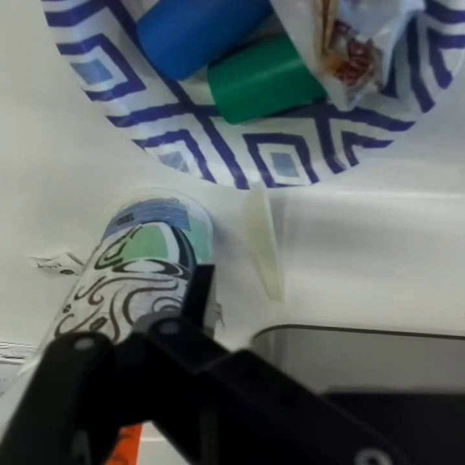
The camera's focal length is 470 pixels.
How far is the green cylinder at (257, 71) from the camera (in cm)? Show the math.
Physical span ≈ 2.9 cm
Edges: (246, 48), (277, 113)
Span in pixels = sqrt((277 - 246)^2 + (113 - 48)^2) = 72 px
Depth = focal length * physical span / span in pixels = 470 * 2.9 / 72 = 18.9 cm
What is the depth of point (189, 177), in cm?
26.2
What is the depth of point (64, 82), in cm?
22.4
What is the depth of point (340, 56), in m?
0.15
